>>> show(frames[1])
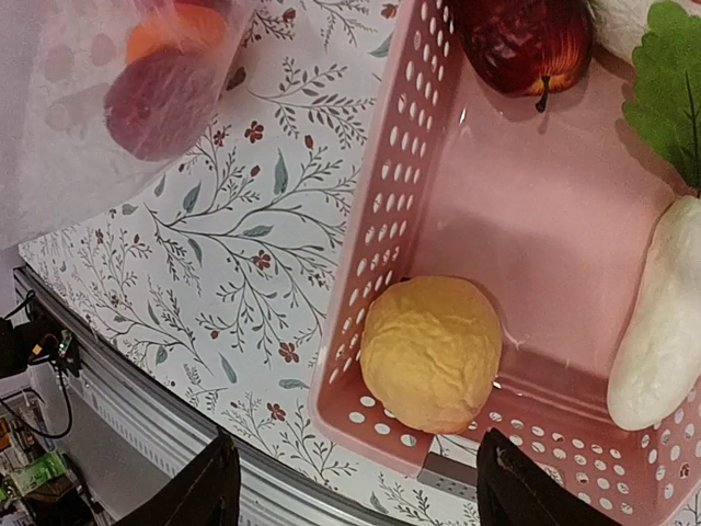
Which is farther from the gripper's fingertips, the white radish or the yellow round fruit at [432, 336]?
The white radish
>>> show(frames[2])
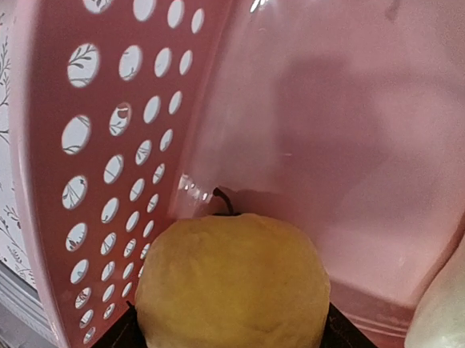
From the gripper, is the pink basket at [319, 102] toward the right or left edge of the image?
Right
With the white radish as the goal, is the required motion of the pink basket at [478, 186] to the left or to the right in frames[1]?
Right
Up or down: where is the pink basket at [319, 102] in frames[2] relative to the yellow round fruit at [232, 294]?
Up
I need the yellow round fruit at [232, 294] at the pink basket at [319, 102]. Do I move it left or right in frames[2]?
Right
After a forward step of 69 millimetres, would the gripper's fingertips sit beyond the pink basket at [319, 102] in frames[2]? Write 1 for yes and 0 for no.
1
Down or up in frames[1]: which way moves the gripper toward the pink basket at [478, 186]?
Up
